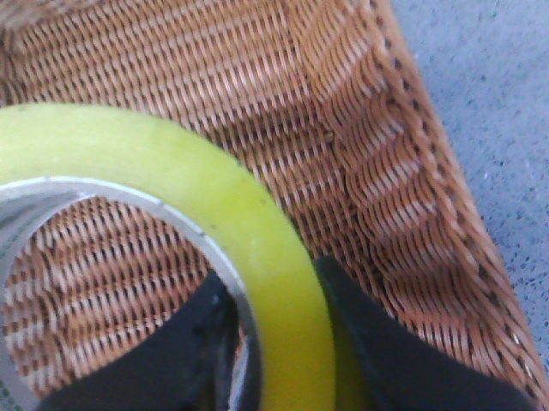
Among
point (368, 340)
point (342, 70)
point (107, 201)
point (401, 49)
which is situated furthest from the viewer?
point (107, 201)

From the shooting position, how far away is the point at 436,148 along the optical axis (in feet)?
0.589

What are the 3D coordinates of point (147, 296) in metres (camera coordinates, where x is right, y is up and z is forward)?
(-0.069, -0.059, 0.230)

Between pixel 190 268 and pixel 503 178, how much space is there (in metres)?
0.183

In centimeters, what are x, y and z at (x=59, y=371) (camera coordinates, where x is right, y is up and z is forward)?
(-11.2, -9.5, 22.2)

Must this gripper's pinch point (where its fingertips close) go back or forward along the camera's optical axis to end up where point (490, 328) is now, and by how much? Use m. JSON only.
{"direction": "forward", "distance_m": 0.052}

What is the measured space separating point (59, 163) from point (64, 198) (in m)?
0.052

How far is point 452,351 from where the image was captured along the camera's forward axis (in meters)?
0.186

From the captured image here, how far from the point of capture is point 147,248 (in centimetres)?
23.5

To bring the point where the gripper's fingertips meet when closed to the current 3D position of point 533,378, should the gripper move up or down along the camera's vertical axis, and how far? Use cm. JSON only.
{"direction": "down", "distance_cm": 3.8}

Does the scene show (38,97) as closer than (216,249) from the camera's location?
No

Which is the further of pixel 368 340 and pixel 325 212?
pixel 325 212

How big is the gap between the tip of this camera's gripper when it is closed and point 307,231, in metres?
0.115

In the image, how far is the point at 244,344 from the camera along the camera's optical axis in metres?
0.105

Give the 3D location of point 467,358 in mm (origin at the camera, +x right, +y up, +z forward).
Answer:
(81, -71, 179)

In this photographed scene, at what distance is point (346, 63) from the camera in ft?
0.706

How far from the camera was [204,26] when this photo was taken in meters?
0.259

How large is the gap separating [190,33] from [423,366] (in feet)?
0.792

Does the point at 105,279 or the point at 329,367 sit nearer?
the point at 329,367

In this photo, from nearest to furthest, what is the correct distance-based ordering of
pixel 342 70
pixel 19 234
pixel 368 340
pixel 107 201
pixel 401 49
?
pixel 368 340
pixel 19 234
pixel 401 49
pixel 342 70
pixel 107 201

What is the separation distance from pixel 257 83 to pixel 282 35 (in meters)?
0.033

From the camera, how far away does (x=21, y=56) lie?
0.264 metres

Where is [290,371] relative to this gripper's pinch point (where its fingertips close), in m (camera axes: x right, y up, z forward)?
(0.003, -0.004, -0.031)

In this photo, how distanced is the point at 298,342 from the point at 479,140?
20.5cm

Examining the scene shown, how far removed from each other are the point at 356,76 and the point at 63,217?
0.179 m

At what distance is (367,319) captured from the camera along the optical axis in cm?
8.0

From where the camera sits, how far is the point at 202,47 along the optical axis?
0.841ft
